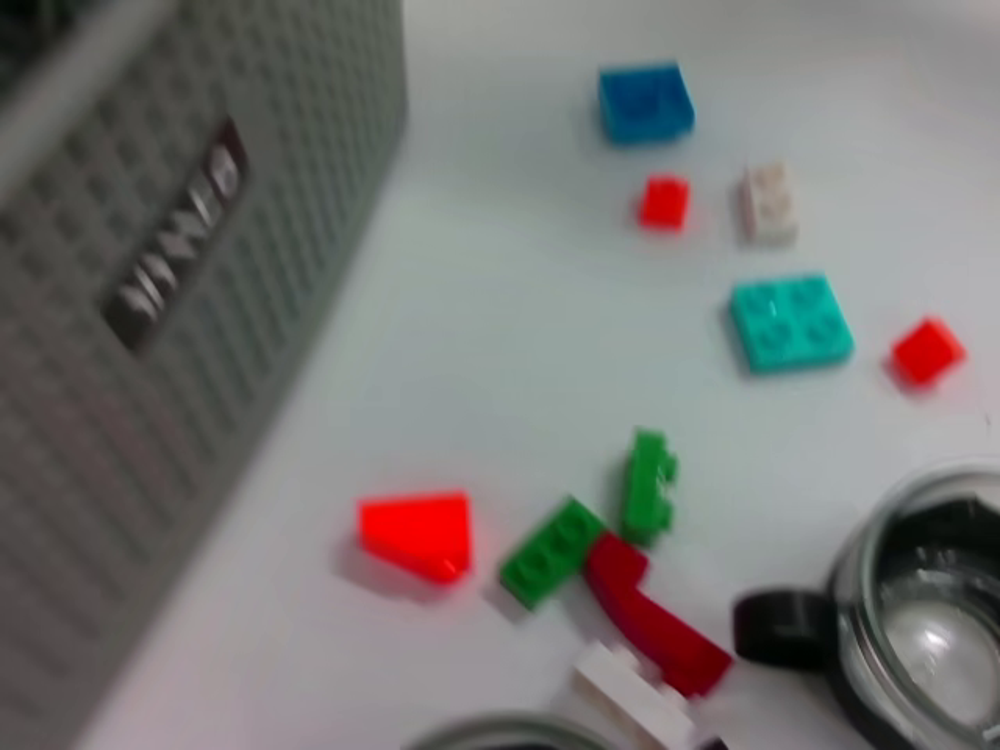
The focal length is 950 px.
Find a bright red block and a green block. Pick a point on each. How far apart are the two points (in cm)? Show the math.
Bright red block: at (417, 532), depth ≈ 26.6 cm
Green block: at (557, 547), depth ≈ 26.8 cm
Offset across the image ≈ 3.9 cm
Depth offset = 26.8 - 26.6 = 0.2 cm
Total distance = √(offset across the image² + depth offset²) = √(3.9² + 0.2²) = 3.9 cm
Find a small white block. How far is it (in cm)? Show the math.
Pixel: (769, 203)
Edge pixels: (763, 166), (774, 245)
Size in the image = √((774 - 763)² + (245 - 166)²) = 80 px
Actual size ≈ 3.1 cm
Depth = focal length · actual size / size in the image = 950 · 3.1 / 80 = 36.8 cm
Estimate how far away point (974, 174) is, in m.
0.360
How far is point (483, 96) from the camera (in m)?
0.391
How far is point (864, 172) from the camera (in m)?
0.362
